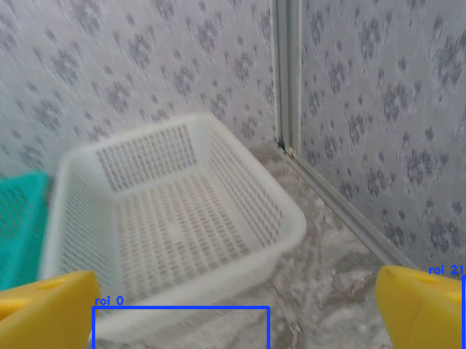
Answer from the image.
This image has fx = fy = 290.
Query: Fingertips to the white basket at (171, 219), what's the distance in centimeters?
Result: About 38.2 cm.
